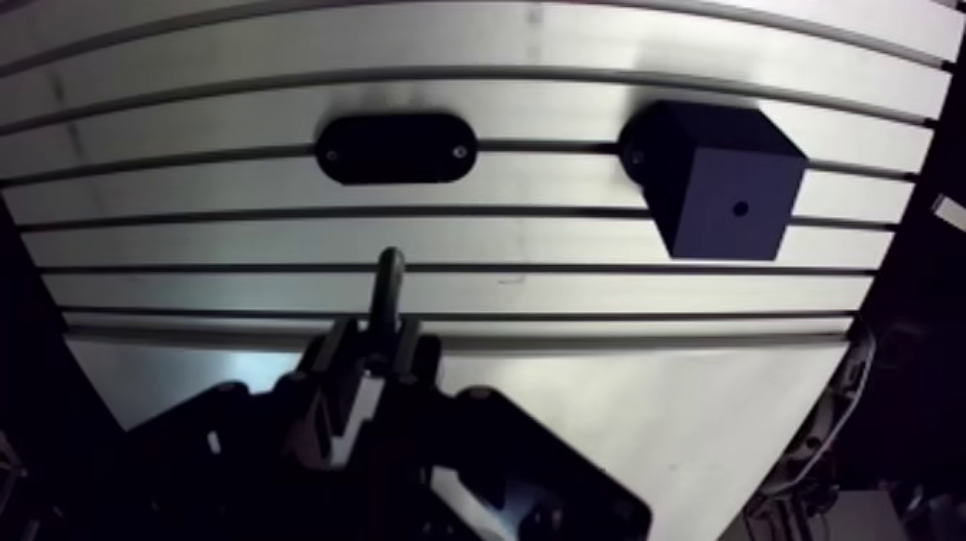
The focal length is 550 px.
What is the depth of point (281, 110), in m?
0.328
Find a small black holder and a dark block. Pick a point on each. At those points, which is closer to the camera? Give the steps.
Small black holder: at (377, 148), depth ≈ 32.7 cm
Dark block: at (712, 160), depth ≈ 27.1 cm
Depths: 27.1 < 32.7
Answer: dark block
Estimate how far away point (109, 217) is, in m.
0.385
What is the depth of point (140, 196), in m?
0.368
